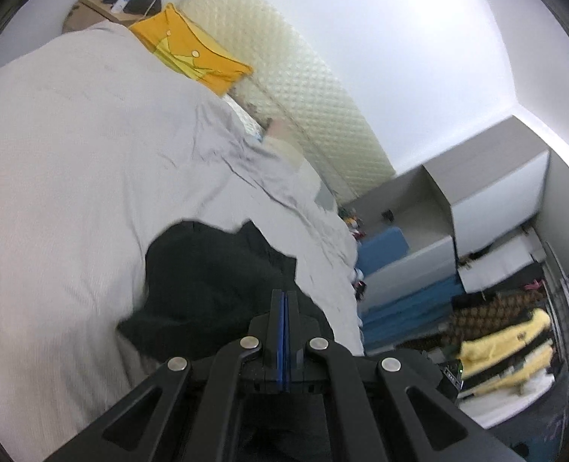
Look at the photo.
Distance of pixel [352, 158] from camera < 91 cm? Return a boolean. false
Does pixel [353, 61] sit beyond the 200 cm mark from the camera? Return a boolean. false
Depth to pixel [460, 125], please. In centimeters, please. 127.3 cm
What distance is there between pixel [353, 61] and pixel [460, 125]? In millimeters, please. 989 mm
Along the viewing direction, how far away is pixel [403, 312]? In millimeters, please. 2096 mm
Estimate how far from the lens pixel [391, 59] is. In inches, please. 40.2 in
